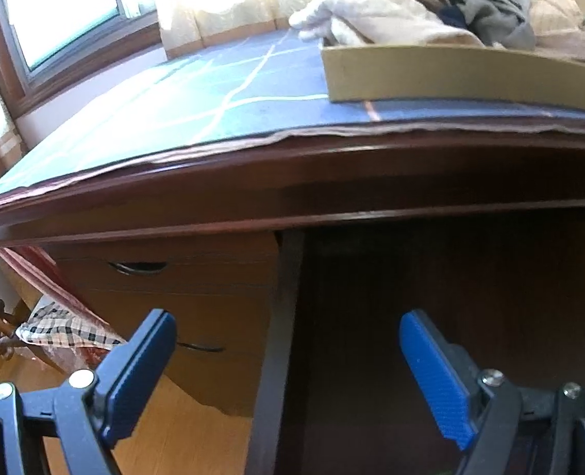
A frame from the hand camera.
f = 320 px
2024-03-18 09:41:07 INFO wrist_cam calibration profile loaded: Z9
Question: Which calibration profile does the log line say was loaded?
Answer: The log line says profile Z9 was loaded.

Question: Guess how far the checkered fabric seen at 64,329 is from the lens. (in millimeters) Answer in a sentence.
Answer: The depth is 739 mm.

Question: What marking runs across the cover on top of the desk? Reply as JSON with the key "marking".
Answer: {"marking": "pale lines"}

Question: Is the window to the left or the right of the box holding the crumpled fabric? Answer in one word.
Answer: Left

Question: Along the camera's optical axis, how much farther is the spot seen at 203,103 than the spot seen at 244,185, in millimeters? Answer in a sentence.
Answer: The gap is 59 mm.

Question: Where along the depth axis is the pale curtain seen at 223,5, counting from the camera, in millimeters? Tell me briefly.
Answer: Roughly 530 mm.

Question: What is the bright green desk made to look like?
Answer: The desk is dark brown, not green.

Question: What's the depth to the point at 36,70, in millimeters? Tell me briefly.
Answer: 713 mm or so.

